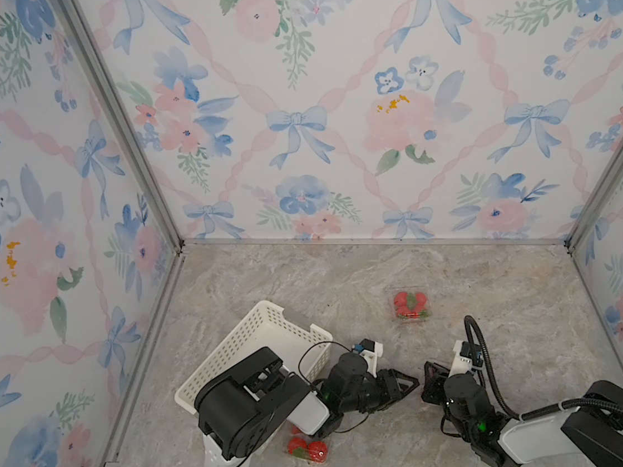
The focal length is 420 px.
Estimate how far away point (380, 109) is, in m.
0.964
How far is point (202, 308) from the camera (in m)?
1.086
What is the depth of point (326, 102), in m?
0.949
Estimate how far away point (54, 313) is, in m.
0.749
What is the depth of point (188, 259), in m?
1.212
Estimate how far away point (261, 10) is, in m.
0.810
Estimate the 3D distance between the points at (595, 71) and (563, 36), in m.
0.111
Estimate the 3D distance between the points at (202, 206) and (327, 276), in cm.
40.9
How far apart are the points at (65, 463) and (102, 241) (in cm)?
45.8
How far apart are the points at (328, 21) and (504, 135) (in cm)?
48.5
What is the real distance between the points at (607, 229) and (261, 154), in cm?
94.0
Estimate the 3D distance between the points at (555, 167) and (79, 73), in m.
1.110
